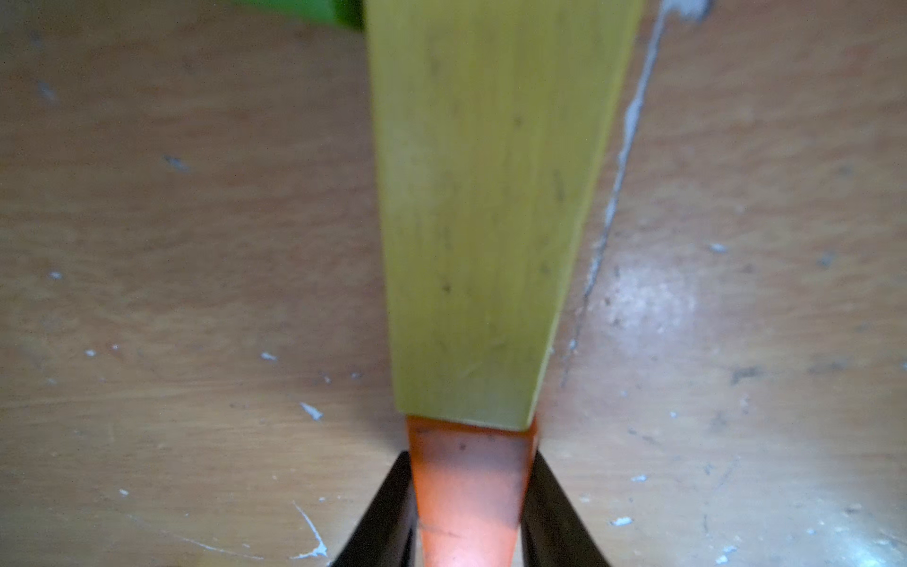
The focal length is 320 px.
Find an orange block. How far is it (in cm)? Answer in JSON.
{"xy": [470, 463], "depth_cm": 7.3}
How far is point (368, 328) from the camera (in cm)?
7.2
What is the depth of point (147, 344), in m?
0.081
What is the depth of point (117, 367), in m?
0.086
